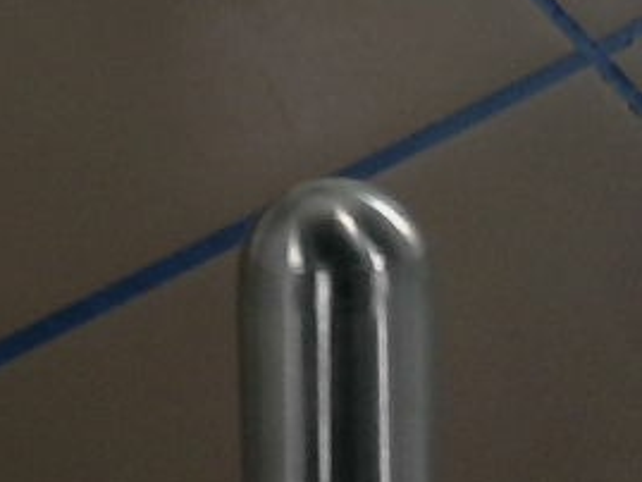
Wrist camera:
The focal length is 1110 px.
pixel x=70, y=120 z-depth (inches) ... 18.7
pixel x=631, y=425 depth from viewpoint (inches) ... 17.6
deeper of pixel x=435, y=22 and pixel x=263, y=454 ... pixel x=435, y=22
pixel x=468, y=318 depth value (inches) ... 18.0
